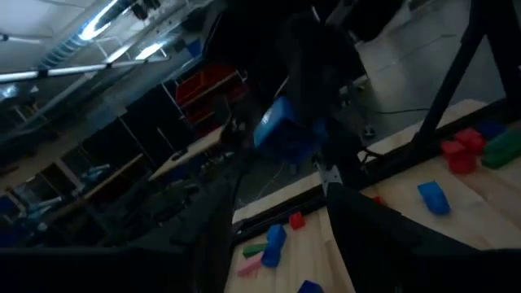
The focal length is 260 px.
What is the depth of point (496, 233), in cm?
37.2
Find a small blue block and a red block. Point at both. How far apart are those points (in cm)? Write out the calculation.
Small blue block: at (429, 190), depth ≈ 46.0 cm
Red block: at (297, 223), depth ≈ 63.0 cm
Offset across the image ≈ 23.5 cm
Depth offset = 63.0 - 46.0 = 17.0 cm
Total distance = sqrt(offset across the image^2 + depth offset^2) = sqrt(23.5^2 + 17.0^2) = 29.0 cm
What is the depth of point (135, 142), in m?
4.298
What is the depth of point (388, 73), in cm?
389.0
